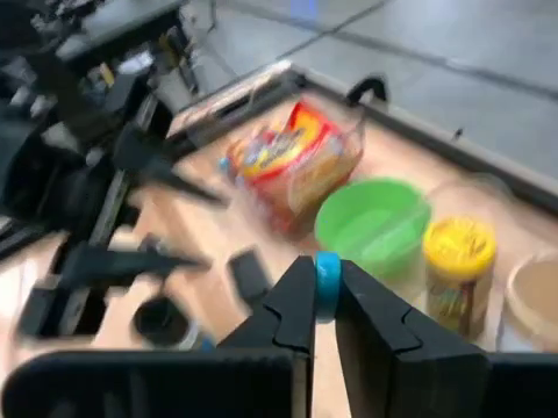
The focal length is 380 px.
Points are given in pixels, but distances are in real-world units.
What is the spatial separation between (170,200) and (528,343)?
521mm

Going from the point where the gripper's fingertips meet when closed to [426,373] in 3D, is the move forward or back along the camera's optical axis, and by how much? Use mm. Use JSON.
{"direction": "back", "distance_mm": 61}

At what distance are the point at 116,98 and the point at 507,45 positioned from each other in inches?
106.91

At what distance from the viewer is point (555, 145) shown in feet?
5.269

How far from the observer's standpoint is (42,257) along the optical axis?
0.616 metres

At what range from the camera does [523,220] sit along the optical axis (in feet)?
1.279

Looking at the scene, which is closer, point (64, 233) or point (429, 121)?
point (64, 233)

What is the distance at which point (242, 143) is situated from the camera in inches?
21.26

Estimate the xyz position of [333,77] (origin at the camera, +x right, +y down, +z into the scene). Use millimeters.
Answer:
(386, -938, 2681)

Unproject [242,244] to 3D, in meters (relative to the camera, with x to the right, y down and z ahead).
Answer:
(-0.047, 0.046, 0.496)

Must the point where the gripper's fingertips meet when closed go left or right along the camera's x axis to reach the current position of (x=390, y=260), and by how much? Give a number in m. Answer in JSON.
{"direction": "right", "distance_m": 0.090}

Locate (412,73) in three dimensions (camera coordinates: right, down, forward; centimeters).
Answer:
(85.5, -86.9, 239.8)

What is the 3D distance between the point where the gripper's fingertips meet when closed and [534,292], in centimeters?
18.3

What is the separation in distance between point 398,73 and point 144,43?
1840mm

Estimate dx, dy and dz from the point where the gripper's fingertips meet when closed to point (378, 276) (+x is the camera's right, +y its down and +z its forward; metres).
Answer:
(0.086, 0.049, 0.268)

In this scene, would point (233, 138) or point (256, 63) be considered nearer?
point (233, 138)

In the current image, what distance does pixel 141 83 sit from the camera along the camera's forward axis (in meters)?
0.265

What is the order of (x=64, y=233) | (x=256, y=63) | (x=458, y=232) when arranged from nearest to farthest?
(x=64, y=233)
(x=458, y=232)
(x=256, y=63)

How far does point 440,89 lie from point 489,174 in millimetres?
1992

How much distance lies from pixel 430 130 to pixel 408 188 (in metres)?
0.148

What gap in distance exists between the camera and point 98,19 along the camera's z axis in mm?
1241

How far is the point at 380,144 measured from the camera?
554 mm

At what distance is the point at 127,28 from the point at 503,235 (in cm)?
107.1

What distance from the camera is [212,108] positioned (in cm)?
72.1

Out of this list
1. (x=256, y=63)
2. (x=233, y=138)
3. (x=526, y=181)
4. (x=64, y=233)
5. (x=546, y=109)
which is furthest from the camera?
(x=256, y=63)

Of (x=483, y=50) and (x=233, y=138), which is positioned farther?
(x=483, y=50)

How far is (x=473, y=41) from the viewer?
2.462 meters
